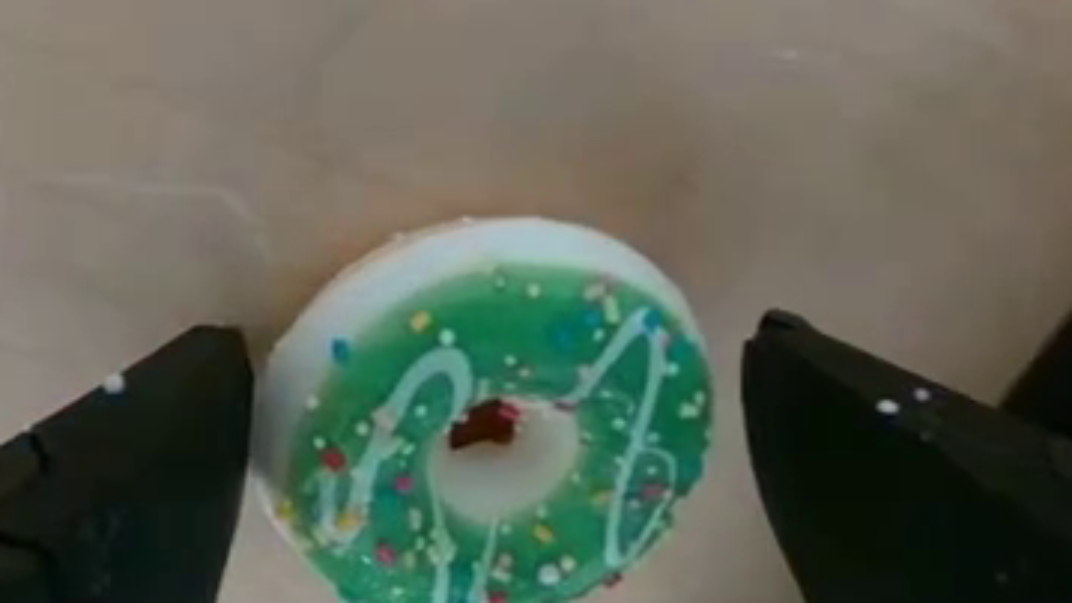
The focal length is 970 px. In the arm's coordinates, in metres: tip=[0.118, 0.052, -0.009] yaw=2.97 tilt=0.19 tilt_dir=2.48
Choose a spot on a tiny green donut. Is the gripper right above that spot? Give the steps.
Tiny green donut: at (506, 317)
Spot straight below the gripper: (496, 349)
Error right in the image ~ -0.003 m
Error up in the image ~ 0.013 m
Image right, in the arm's axes = (cos(yaw), sin(yaw)) = (cos(2.97), sin(2.97)) = (-0.985, 0.171)
Image up, in the arm's axes = (-sin(yaw), cos(yaw)) = (-0.171, -0.985)
Move = error right * image right + error up * image up = -0.003 * (-0.985, 0.171) + 0.013 * (-0.171, -0.985) = (0.001, -0.013) m
Target = tip + move = (0.118, 0.052) + (0.001, -0.013) = (0.119, 0.039) m
Length of the move = sqrt(0.001**2 + (-0.013)**2) = 0.013 m
Lined up (within 0.02 m)? 0.013 < 0.02, so yes
